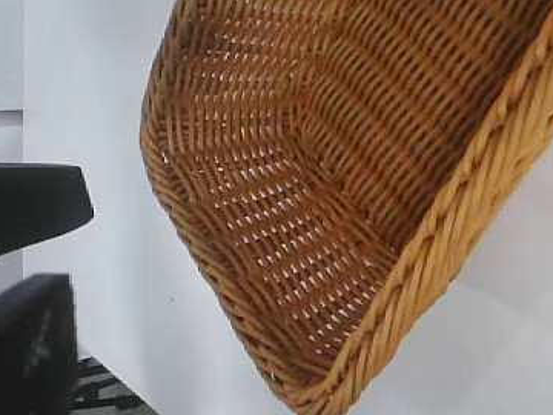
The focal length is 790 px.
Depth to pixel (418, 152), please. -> 363 millimeters
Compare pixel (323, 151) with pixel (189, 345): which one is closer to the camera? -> pixel (323, 151)
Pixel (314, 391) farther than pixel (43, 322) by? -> 196 millimeters
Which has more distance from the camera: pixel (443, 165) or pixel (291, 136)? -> pixel (291, 136)
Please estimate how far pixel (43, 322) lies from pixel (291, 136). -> 320 millimeters
